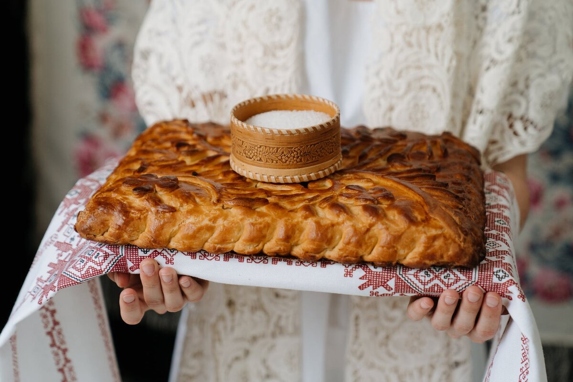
dist the point at (398,262) to the wooden salt bowl at (284,143) - 5.7 inches
the wooden salt bowl camera distance - 28.6 inches
depth reading for the point at (398,262) - 27.6 inches
